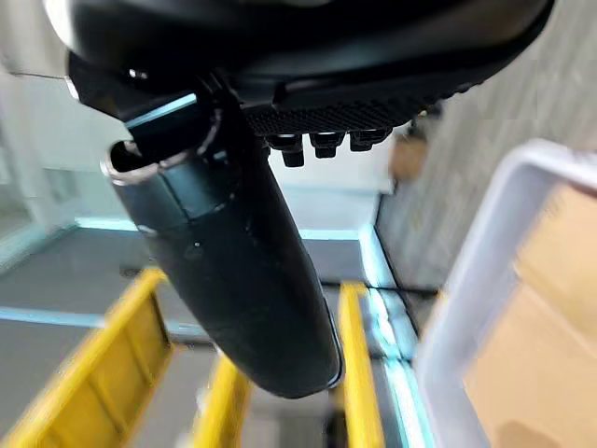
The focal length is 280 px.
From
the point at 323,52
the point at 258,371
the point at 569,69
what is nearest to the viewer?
the point at 323,52

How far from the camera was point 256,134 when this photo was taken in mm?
75

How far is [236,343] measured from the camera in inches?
2.80

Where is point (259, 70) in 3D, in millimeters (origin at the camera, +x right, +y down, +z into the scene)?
(-6, -27, 48)

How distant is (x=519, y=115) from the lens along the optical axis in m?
0.969

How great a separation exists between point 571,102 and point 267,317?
1.124m

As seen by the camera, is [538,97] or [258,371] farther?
[538,97]

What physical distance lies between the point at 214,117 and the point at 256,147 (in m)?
0.011

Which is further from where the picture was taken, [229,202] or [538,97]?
[538,97]

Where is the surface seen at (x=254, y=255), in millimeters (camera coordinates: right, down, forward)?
(-9, 5, 59)

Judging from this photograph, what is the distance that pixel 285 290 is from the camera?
6.6 cm

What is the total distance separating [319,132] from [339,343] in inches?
2.49

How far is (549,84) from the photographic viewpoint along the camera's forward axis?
85.8cm

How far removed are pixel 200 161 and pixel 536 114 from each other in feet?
3.955

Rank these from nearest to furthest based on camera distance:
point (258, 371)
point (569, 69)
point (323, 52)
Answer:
point (323, 52)
point (258, 371)
point (569, 69)

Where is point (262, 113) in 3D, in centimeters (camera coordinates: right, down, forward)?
(-0.7, -2.6, 6.2)

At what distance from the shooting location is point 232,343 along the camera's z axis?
0.071 meters

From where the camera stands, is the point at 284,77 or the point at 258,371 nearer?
the point at 284,77

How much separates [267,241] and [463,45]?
0.048 m

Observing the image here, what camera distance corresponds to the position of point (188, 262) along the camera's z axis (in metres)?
0.057

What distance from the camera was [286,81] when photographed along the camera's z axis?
51mm

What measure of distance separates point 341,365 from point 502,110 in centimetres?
132.0

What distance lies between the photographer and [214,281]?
0.060m
